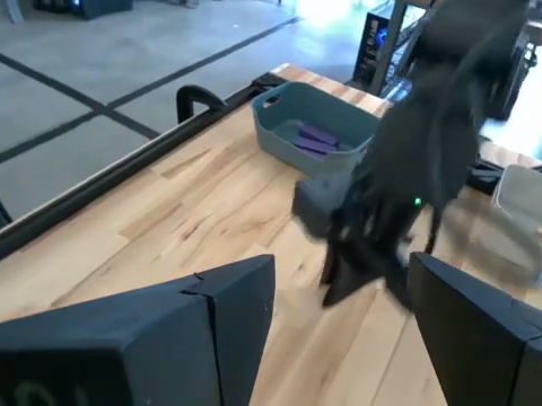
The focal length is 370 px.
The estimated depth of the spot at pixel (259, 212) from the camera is 54.2cm.
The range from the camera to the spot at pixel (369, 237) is 26.9cm.
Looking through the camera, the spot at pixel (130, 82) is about 244.4cm away.
